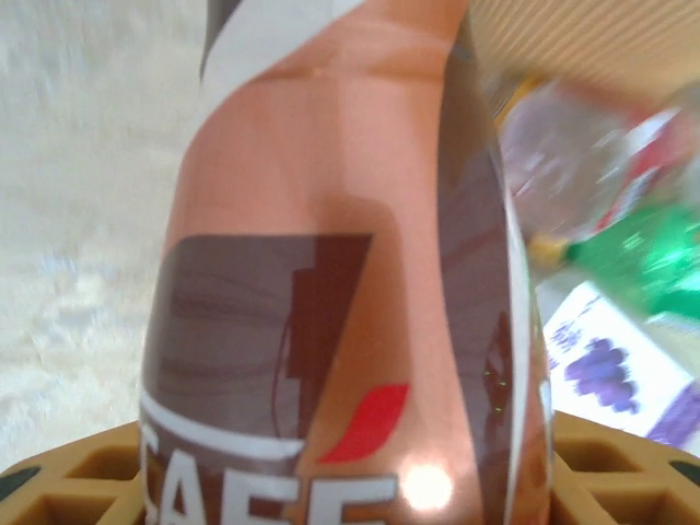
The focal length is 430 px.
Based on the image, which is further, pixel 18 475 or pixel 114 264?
pixel 114 264

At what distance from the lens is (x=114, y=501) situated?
0.056 metres

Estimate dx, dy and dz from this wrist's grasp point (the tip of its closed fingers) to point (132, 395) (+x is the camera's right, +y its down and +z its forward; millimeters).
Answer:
(-108, 34, 120)

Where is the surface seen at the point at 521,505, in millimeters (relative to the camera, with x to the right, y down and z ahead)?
(22, 31, 54)

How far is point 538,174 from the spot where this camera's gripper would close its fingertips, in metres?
0.140

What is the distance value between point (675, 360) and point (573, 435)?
190 mm

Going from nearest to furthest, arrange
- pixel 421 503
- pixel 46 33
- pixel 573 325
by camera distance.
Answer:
pixel 421 503 < pixel 573 325 < pixel 46 33

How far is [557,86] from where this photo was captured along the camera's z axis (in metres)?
0.177

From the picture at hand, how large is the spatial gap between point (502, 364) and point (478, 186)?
2.5cm

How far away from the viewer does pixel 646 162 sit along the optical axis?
6.31 inches

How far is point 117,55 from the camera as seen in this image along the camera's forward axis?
225 mm

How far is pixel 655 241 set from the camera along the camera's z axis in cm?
20.5

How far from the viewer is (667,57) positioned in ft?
0.666

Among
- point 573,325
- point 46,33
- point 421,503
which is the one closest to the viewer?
point 421,503

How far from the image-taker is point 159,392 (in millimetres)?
58

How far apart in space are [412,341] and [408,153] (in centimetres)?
2.6

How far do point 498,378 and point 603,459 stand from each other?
0.031 metres

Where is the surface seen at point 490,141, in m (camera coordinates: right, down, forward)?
(0.023, -0.019, 0.067)

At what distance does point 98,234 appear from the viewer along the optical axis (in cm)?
21.8

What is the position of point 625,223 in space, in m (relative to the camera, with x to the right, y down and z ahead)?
(0.143, -0.019, 0.217)

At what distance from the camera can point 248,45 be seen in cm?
6.5

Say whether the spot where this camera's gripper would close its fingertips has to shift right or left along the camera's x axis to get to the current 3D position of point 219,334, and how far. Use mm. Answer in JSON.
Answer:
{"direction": "left", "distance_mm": 17}

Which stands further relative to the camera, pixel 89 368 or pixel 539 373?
pixel 89 368

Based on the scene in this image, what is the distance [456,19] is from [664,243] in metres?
0.193

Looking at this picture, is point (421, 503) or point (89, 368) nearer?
point (421, 503)

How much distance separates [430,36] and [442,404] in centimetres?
5.2

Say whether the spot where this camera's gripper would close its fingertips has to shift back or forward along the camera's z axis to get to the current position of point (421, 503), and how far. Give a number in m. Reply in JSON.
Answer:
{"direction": "back", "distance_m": 0.044}
